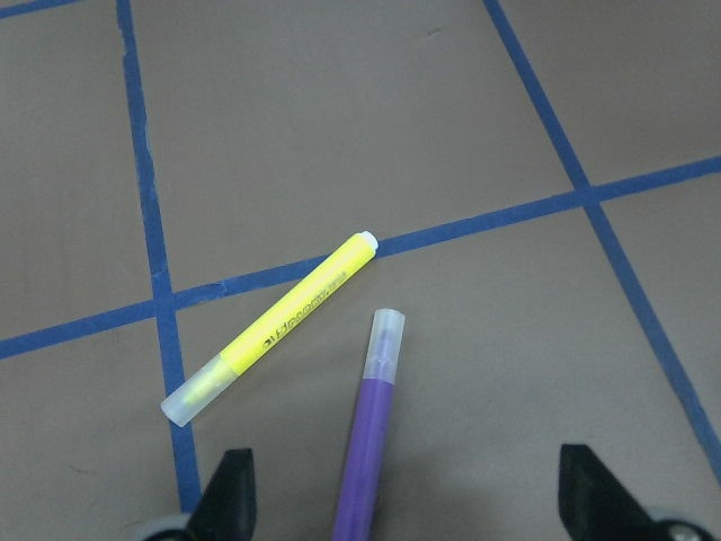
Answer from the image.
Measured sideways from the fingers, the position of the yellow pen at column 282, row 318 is 5 centimeters to the left.
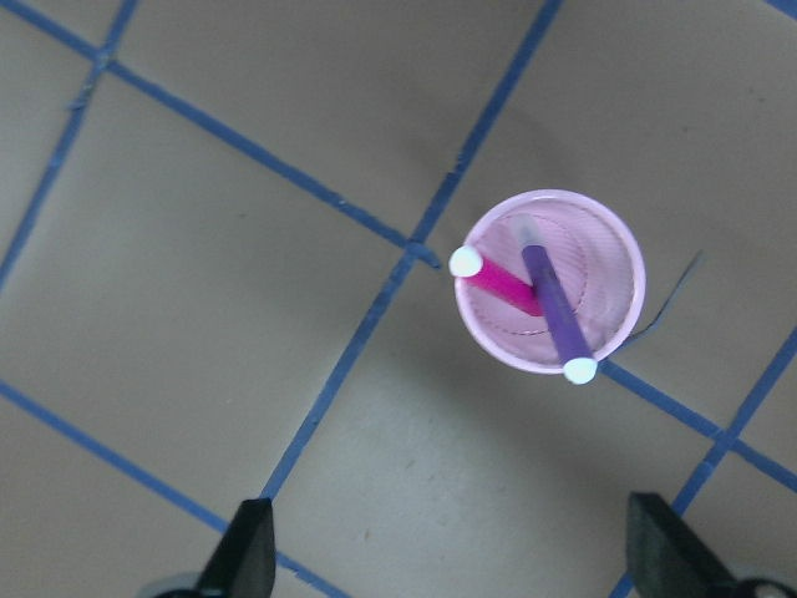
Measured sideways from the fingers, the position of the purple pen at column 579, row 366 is 8 centimeters to the right.
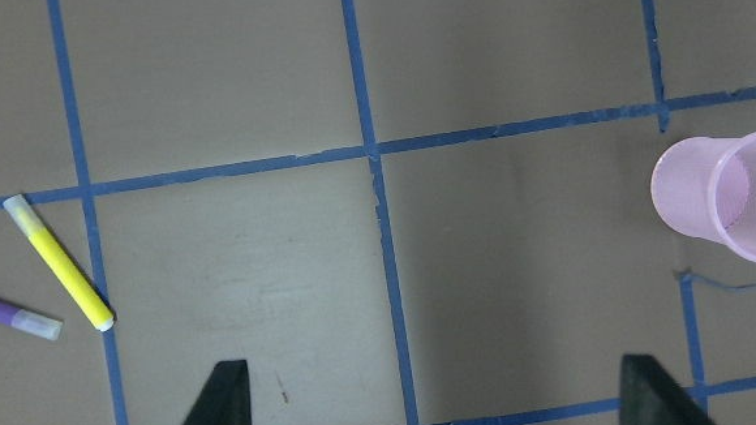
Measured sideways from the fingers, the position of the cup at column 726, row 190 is 26 centimeters to the right.
